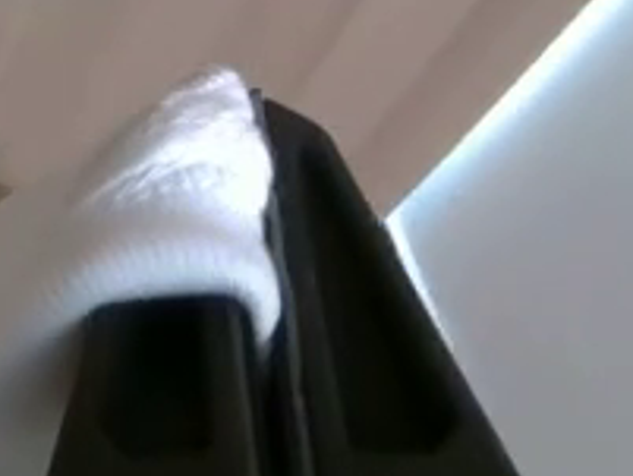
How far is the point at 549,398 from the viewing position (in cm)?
105.9

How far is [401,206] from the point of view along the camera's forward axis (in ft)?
4.149

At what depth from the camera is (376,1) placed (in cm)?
97.7

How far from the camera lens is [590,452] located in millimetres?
1012

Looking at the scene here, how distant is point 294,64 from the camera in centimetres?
102.1

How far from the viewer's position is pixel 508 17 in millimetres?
1043

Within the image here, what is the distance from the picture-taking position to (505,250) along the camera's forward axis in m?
1.125

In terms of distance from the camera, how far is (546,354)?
1.064 meters

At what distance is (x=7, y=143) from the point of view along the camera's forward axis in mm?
1013
